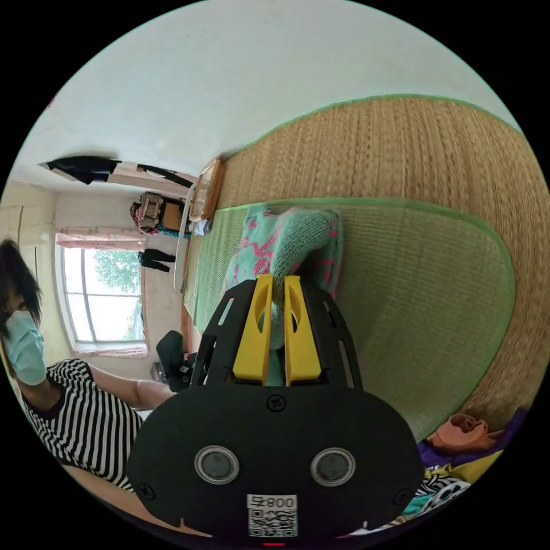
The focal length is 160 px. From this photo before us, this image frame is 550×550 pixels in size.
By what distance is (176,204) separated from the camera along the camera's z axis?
6.674 ft

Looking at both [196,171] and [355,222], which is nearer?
[355,222]

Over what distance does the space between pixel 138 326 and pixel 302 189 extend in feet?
14.906

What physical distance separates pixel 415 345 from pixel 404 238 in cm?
15.5

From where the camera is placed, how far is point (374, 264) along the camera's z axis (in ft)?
0.726

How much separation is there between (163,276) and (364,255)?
11.934 feet

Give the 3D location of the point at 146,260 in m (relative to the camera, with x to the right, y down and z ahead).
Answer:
(-2.515, -0.386, 2.472)

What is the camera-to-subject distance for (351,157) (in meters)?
0.239

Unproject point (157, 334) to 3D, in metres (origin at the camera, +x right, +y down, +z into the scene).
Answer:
(-2.943, 1.322, 3.138)

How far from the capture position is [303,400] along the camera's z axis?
0.046m

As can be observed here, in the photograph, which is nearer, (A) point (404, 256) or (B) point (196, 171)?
(A) point (404, 256)

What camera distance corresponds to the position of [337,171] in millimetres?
267

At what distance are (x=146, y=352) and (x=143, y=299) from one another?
5.116 ft

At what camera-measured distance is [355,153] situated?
0.232 meters

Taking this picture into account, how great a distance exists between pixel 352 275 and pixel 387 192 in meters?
0.151

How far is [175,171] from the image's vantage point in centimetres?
89.7

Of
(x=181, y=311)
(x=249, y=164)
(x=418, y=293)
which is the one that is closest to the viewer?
(x=418, y=293)

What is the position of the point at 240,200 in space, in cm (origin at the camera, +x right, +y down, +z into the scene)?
(-13.8, -29.6, 54.7)

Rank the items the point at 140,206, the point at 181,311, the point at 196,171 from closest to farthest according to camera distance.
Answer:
the point at 196,171, the point at 140,206, the point at 181,311

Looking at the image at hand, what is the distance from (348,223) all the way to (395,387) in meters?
0.286

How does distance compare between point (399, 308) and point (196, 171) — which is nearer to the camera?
point (399, 308)

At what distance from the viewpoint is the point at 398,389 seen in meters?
0.172

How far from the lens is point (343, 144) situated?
24.7cm
